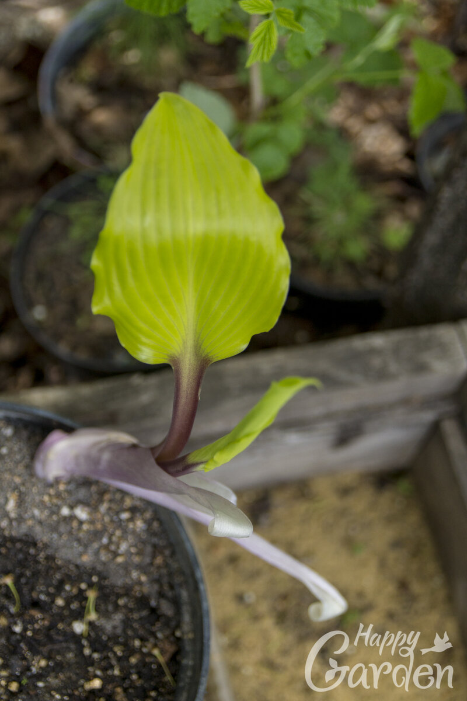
How far away from the viewer does the black plastic pot @ x=30, y=260 sit?
Around 18.2 inches
